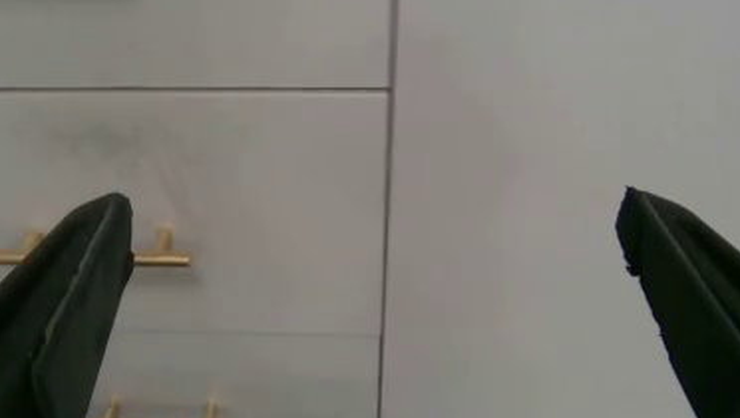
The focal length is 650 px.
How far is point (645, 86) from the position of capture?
1.165ft

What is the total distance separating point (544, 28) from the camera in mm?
333

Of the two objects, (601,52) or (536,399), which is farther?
(536,399)

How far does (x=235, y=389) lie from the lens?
0.563m

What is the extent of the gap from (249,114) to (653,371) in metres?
0.389

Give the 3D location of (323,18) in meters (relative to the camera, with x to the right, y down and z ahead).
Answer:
(-0.024, -0.096, 0.331)

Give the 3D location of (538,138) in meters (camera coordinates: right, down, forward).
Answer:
(0.095, -0.040, 0.379)

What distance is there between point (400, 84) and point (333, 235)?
0.123m

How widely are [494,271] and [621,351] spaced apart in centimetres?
14.4

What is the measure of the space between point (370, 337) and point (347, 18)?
0.265 m

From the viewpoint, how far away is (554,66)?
0.347m

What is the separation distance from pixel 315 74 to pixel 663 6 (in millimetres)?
176

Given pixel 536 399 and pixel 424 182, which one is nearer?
pixel 424 182

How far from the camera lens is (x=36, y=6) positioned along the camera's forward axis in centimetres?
32.7

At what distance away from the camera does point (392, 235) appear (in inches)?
17.03

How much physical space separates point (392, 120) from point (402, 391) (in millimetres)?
278

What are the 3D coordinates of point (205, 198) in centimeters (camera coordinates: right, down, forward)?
(-10.6, -0.7, 41.2)

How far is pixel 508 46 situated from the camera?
34.0cm

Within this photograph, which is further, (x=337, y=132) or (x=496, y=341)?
(x=496, y=341)

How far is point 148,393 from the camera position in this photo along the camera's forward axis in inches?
22.46

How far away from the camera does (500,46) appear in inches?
13.40
